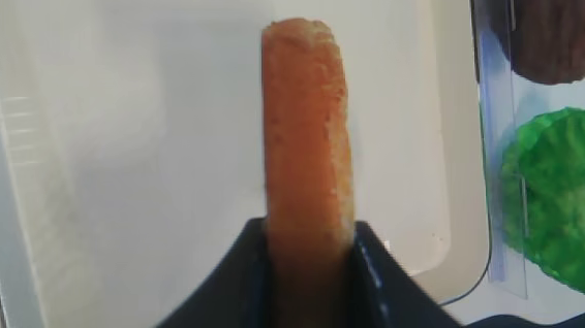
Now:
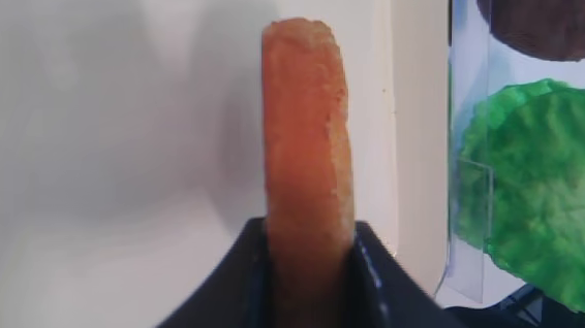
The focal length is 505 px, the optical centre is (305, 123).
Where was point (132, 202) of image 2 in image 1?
[251, 174]
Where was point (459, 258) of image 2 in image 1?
[509, 264]
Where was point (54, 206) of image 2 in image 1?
[206, 169]
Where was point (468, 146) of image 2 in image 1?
[509, 164]
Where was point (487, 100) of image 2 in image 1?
[522, 127]
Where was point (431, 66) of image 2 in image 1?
[465, 94]
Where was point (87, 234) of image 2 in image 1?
[223, 191]
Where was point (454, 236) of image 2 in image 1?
[503, 245]
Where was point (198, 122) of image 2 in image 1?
hidden
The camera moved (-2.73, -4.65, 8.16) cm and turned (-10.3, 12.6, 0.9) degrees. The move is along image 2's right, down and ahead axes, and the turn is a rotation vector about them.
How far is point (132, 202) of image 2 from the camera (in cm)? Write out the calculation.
Same point in image 1: (251, 174)
Lens distortion: small
With the camera's turn undone = (251, 174) rotated by (10.3, -12.6, -0.9) degrees = (134, 85)
Disparity in y = 85 − 202 = -117 px
Pixels from centre = 85 − 123 = -38 px
Depth = (focal length × move down − pixels from centre × move ahead) ÷ disparity = (505 × (-4.65) − (-38) × 8.16) ÷ (-117) = (-2348.25 − (-310.08)) ÷ (-117) = -2038.17 ÷ (-117) = 17.4 cm
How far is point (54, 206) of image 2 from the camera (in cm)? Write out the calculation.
Same point in image 1: (206, 169)
Lens distortion: small
With the camera's turn undone = (206, 169) rotated by (10.3, -12.6, -0.9) degrees = (83, 80)
Disparity in y = 80 − 206 = -126 px
Pixels from centre = 80 − 123 = -43 px
Depth = (focal length × move down − pixels from centre × move ahead) ÷ disparity = (505 × (-4.65) − (-43) × 8.16) ÷ (-126) = (-2348.25 − (-350.88)) ÷ (-126) = -1997.37 ÷ (-126) = 15.9 cm
